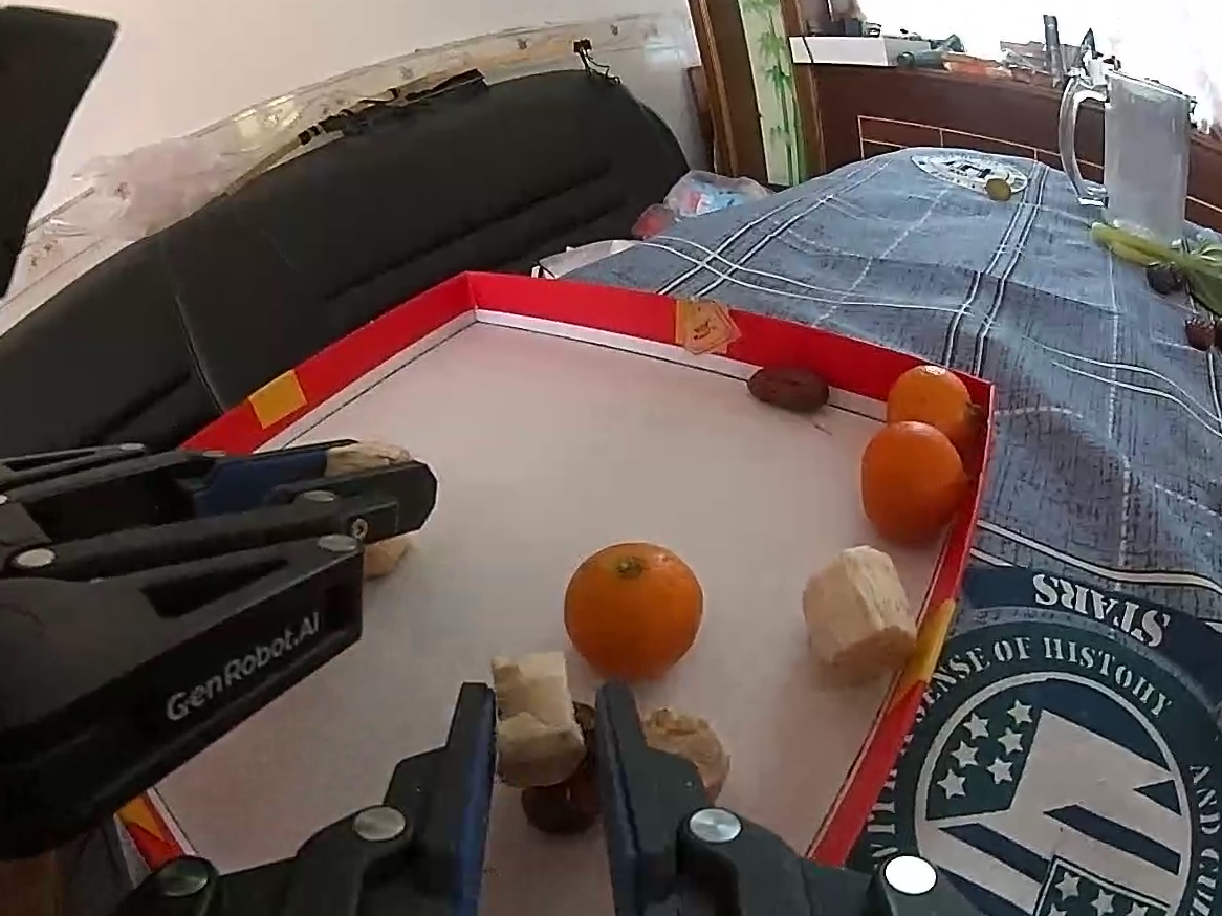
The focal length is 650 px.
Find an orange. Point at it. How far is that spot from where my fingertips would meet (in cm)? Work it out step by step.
Where the fingertips would meet: pixel (545, 721), depth ≈ 12.9 cm
Orange: pixel (631, 601), depth ≈ 13.9 cm
Ahead = object depth - fingertip depth = 13.9 - 12.9 = 1.0 cm
Right of the fingertips ≈ 1.9 cm
Down from the fingertips ≈ -2.4 cm
Distance = sqrt(ahead^2 + right^2 + down^2) = sqrt(1.0^2 + 1.9^2 + (-2.4)^2) = 3.2 cm
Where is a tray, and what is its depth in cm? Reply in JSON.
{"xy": [555, 407], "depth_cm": 25.4}
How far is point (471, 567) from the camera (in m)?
0.194
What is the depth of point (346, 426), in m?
0.270
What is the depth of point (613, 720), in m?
0.103
